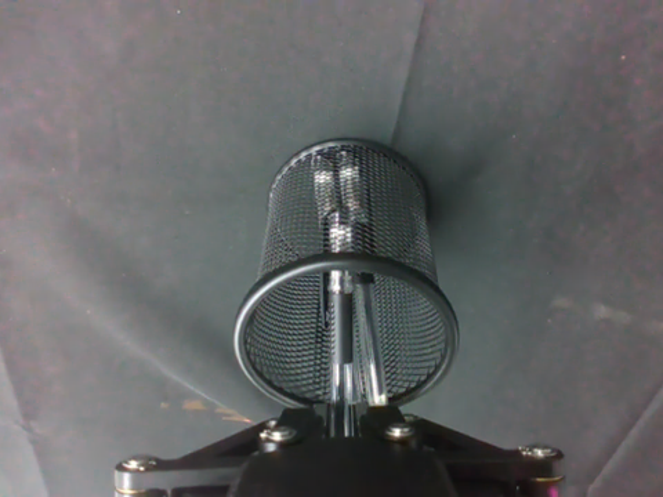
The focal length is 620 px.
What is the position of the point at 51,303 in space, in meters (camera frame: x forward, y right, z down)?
(0.370, -0.162, 0.032)

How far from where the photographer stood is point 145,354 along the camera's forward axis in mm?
394

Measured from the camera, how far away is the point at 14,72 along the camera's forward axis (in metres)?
0.285

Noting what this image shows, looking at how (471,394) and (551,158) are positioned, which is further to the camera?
(471,394)

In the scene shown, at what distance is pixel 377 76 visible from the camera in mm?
280

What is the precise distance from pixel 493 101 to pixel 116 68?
17.1 cm

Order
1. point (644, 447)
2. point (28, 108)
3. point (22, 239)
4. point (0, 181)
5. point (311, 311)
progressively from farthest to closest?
1. point (644, 447)
2. point (22, 239)
3. point (0, 181)
4. point (28, 108)
5. point (311, 311)

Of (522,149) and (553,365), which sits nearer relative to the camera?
(522,149)

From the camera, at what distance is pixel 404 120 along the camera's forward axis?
292 millimetres

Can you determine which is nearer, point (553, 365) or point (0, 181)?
point (0, 181)

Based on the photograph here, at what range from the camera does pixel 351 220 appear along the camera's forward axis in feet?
0.763

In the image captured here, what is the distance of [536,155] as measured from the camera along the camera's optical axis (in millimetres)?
300

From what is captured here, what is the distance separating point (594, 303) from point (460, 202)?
0.109 meters

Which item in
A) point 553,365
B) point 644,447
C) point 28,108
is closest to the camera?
point 28,108

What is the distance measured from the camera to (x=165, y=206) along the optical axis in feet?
1.069

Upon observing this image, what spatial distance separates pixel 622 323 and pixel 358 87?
0.705 feet

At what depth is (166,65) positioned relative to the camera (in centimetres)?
28.0

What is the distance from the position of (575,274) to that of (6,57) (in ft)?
0.993

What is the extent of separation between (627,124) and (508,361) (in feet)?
0.541

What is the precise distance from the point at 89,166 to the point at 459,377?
0.251 m

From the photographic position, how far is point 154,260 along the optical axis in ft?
1.142

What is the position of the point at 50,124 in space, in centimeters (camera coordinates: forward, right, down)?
(30.0, -13.3, -5.8)

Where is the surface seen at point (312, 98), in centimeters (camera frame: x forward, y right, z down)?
(28.7, -0.9, -6.9)
